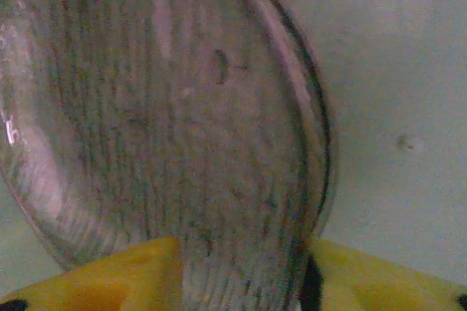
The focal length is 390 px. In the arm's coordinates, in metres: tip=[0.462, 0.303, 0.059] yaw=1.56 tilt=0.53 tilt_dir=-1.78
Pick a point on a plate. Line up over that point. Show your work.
Plate: pixel (149, 90)
Where the gripper would land: (276, 212)
Gap right in the image ≈ -0.043 m
Gap up in the image ≈ 0.030 m
Image right, in the arm's axes = (cos(yaw), sin(yaw)) = (cos(1.56), sin(1.56)) = (0.011, 1.000)
Image up, in the arm's axes = (-sin(yaw), cos(yaw)) = (-1.000, 0.011)
Move = gap right × image right + gap up × image up = -0.043 × (0.011, 1.000) + 0.030 × (-1.000, 0.011) = (-0.030, -0.043) m
Goal = tip + move = (0.462, 0.303) + (-0.030, -0.043) = (0.432, 0.260) m
Length of the move = √((-0.030)² + (-0.043)²) = 0.052 m
Lined up before the move (within 0.02 m)? 0.052 ≥ 0.02, so no
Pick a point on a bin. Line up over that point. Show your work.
Bin: pixel (437, 19)
Where the gripper would land: (276, 212)
Gap right in the image ≈ 0.032 m
Gap up in the image ≈ 0.053 m
Image right, in the arm's axes = (cos(yaw), sin(yaw)) = (cos(1.56), sin(1.56)) = (0.011, 1.000)
Image up, in the arm's axes = (-sin(yaw), cos(yaw)) = (-1.000, 0.011)
Move = gap right × image right + gap up × image up = 0.032 × (0.011, 1.000) + 0.053 × (-1.000, 0.011) = (-0.053, 0.033) m
Goal = tip + move = (0.462, 0.303) + (-0.053, 0.033) = (0.409, 0.336) m
Length of the move = √((-0.053)² + 0.033²) = 0.062 m
Lined up before the move (within 0.02 m)? 0.062 ≥ 0.02, so no
